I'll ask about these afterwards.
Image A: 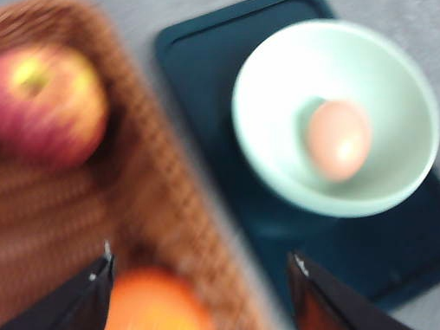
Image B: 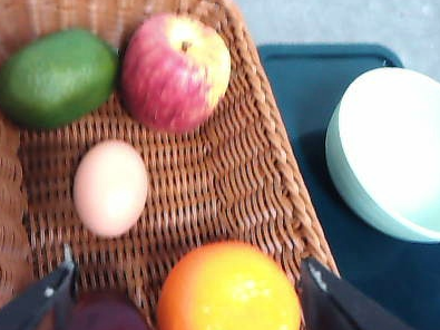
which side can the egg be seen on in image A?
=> right
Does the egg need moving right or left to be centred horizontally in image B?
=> right
